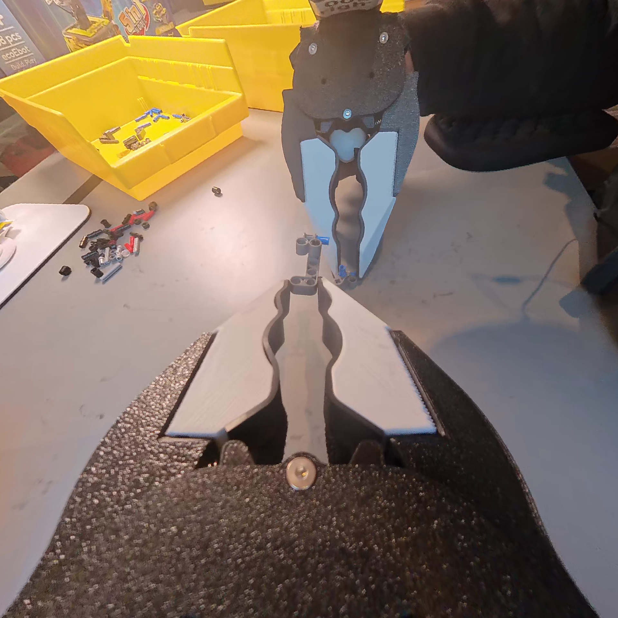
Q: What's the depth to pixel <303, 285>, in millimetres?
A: roughly 143 mm
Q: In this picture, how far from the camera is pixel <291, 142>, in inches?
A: roughly 7.3 in
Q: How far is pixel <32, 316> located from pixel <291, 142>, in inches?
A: roughly 11.4 in
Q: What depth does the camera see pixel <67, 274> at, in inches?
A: roughly 10.8 in
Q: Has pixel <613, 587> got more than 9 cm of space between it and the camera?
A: yes
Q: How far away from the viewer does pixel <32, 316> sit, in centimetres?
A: roughly 24.8 cm
